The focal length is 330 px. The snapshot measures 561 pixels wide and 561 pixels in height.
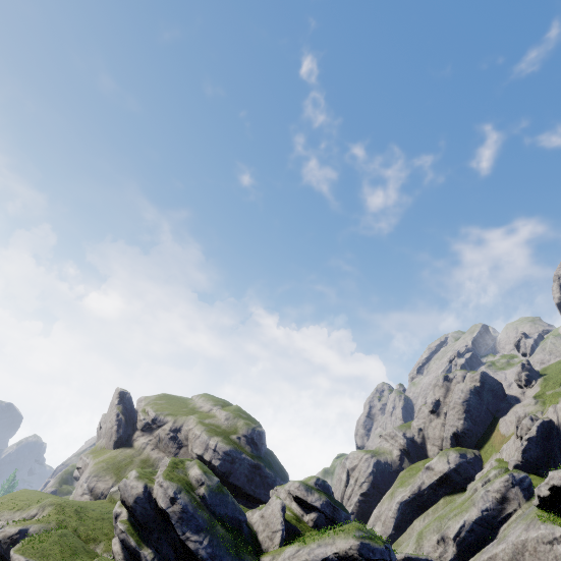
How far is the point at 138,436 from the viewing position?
64977 millimetres

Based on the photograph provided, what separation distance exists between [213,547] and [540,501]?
106 feet

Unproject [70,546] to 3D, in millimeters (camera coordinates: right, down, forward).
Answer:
(-19867, 25225, 31718)

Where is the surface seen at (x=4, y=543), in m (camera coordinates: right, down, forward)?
(-28.91, 27.57, 35.19)

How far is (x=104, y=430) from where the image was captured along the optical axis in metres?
68.9

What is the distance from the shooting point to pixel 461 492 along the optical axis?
58.2 meters

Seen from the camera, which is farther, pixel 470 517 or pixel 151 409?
pixel 151 409

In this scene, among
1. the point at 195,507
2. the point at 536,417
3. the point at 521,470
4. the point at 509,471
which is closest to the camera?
the point at 195,507

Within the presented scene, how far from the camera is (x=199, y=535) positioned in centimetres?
3075

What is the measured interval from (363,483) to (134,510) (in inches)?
1894

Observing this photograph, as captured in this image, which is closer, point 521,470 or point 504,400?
point 521,470

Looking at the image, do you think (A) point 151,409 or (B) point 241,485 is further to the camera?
(A) point 151,409

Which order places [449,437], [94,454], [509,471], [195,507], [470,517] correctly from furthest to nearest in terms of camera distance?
[449,437]
[94,454]
[509,471]
[470,517]
[195,507]

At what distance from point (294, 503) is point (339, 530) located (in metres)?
11.9

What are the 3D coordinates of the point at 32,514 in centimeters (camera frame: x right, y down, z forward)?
(-2959, 2795, 3990)

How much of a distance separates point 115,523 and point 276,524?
667 inches

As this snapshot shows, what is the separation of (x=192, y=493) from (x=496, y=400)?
73.0m

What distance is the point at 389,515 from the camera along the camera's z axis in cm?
5774

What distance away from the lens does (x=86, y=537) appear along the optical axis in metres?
36.0

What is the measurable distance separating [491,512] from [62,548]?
48.4 meters

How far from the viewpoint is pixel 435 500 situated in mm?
58990

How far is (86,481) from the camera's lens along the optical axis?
53.7m

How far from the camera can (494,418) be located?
239 ft
